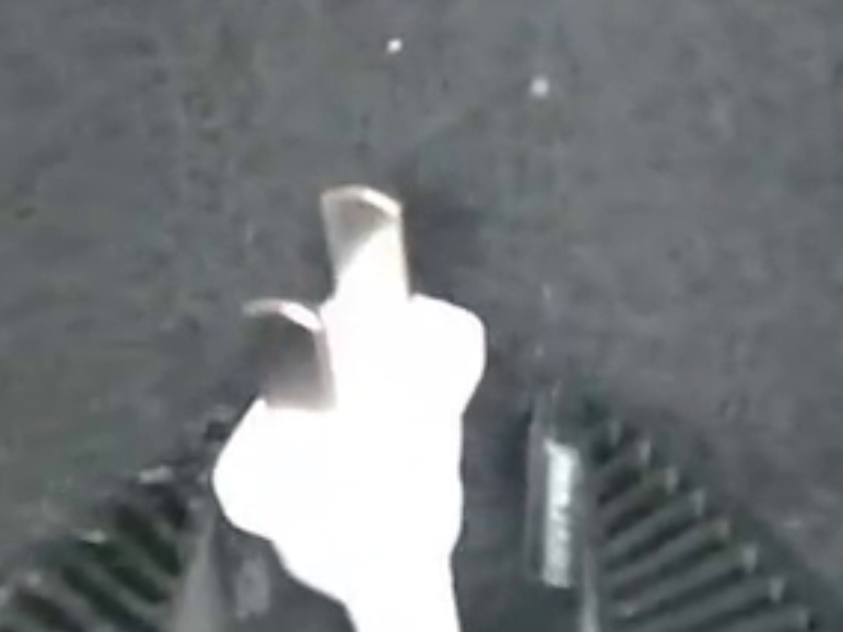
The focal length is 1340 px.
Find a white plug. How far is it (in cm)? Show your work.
Location: (339, 470)
Edges: (228, 443), (459, 459)
Size in pixels = √((459 − 228)² + (459 − 443)²) = 232 px
Real size ≈ 1.9 cm
Depth = focal length × real size ÷ size in pixels = 1340 × 1.9 ÷ 232 = 11.0 cm
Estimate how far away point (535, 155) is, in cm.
10.8
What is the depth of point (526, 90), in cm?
10.6
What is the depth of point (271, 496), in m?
0.111
